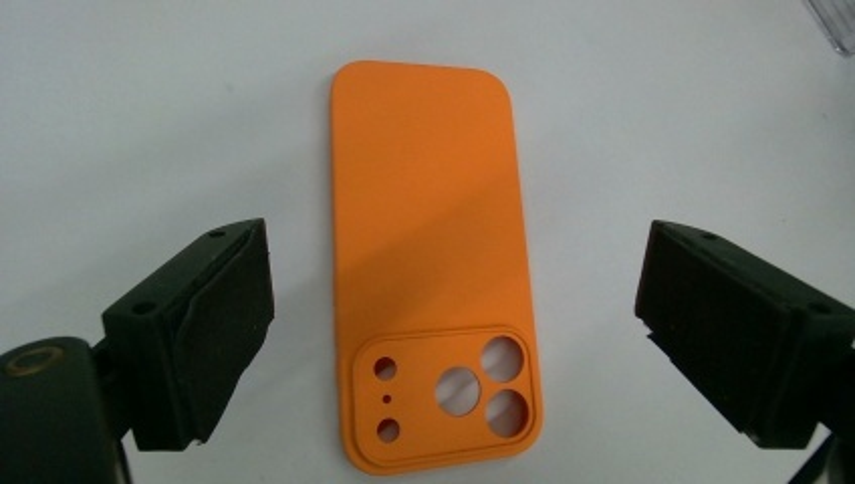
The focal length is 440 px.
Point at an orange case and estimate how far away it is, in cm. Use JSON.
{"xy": [432, 263], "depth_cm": 16.5}
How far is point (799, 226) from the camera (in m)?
0.229
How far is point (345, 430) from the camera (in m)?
0.147
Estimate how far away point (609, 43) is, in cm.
21.8
